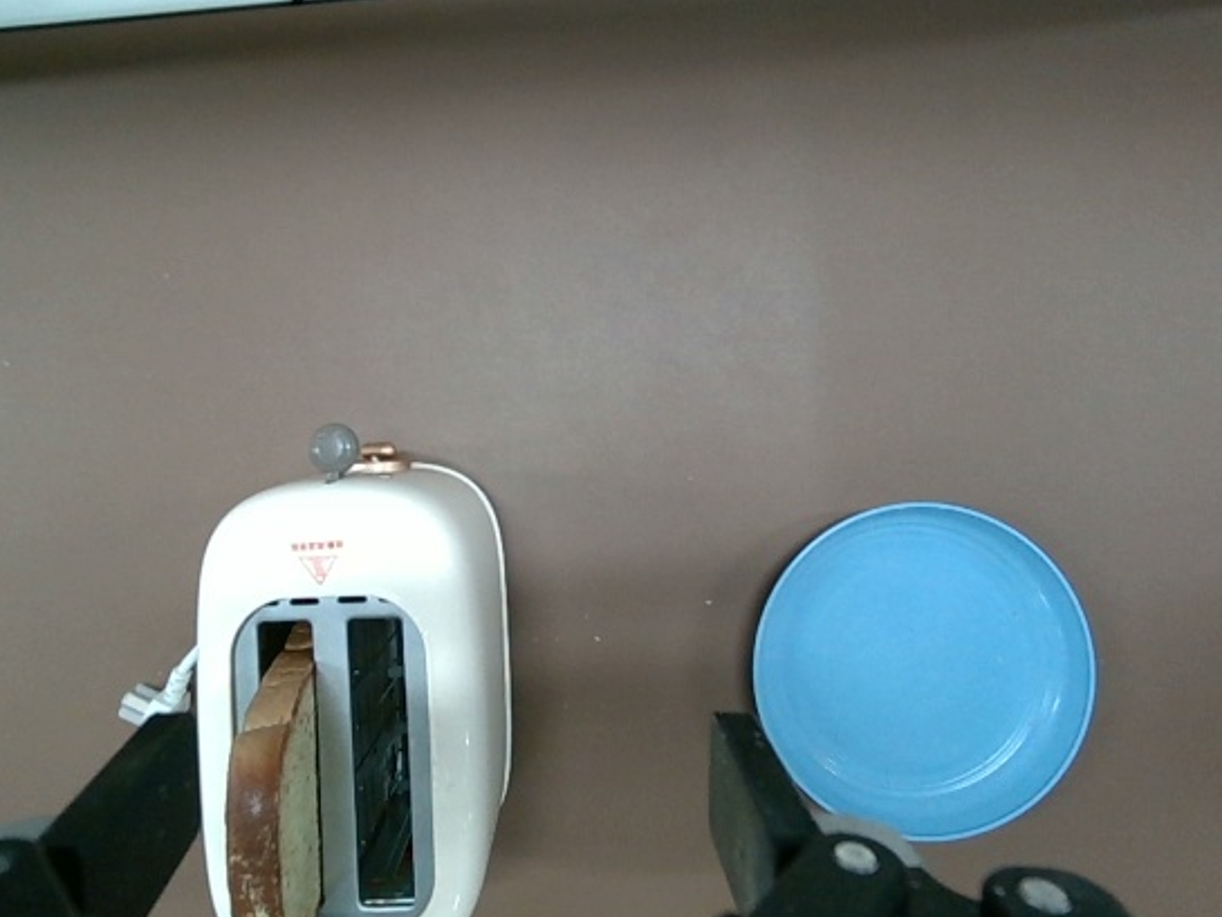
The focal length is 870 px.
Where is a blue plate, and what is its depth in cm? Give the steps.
Location: (924, 667)
Edge pixels: (763, 613), (1085, 723)
Size in pixels = sqrt((1085 - 763)^2 + (723 - 613)^2) = 340 px
Physical size ≈ 19.9 cm
Depth = focal length * physical size / size in pixels = 870 * 19.9 / 340 = 50.9 cm
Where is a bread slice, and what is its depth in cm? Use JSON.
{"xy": [272, 790], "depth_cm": 32.3}
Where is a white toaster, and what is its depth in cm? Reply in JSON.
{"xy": [382, 554], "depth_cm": 39.2}
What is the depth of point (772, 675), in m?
0.525
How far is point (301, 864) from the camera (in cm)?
35.8
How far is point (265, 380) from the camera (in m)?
0.565
